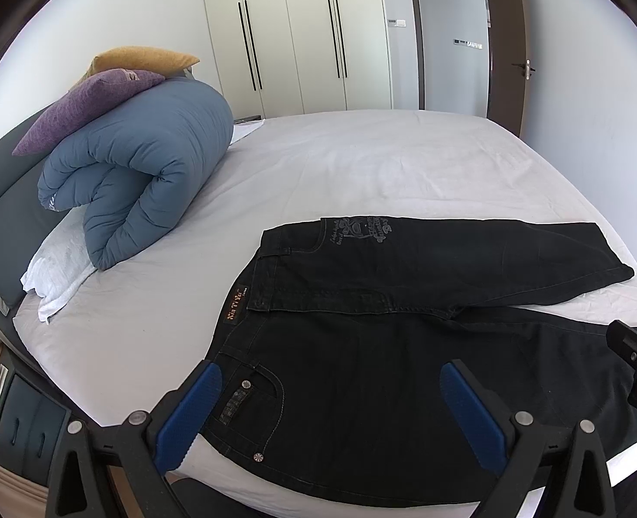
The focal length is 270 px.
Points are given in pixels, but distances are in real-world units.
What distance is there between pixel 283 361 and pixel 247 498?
0.156m

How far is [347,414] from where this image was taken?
0.217 meters

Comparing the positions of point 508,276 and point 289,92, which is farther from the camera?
point 289,92

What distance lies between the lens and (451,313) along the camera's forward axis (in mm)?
284

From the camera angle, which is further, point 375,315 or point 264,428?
point 375,315

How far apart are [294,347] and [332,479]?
0.148 meters

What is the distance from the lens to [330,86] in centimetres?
225.8

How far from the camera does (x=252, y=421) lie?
0.717ft

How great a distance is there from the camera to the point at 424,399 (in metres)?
0.214

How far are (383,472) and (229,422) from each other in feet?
0.505

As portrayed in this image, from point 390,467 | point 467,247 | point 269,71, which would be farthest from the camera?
point 269,71

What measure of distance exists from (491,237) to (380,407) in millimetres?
323

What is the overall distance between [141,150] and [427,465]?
2.312 feet

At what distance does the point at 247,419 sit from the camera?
0.220 metres

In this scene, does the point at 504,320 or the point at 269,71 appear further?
the point at 269,71

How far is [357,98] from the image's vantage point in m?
2.323

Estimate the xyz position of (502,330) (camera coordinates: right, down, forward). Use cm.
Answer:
(21.7, 8.1, 25.3)

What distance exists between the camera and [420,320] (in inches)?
11.18

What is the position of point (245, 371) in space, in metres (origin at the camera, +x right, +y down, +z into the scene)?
(-0.079, 0.120, 0.263)

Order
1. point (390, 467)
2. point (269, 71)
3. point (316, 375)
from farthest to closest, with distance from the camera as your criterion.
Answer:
point (269, 71), point (316, 375), point (390, 467)

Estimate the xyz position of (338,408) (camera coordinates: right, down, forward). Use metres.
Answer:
(0.018, 0.140, 0.222)

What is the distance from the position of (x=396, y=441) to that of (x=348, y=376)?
8.2 cm

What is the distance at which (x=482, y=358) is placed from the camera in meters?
0.236
